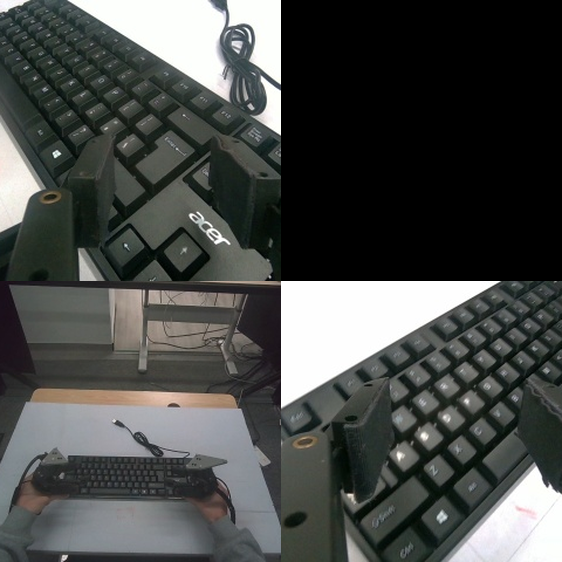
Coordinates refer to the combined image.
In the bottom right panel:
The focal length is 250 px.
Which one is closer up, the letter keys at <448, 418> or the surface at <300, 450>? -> the surface at <300, 450>
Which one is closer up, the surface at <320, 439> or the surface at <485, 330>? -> the surface at <320, 439>
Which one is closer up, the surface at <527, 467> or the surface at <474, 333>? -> the surface at <527, 467>
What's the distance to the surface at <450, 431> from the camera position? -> 0.156 m
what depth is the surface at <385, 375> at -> 0.173 m
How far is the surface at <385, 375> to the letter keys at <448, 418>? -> 0.053 m
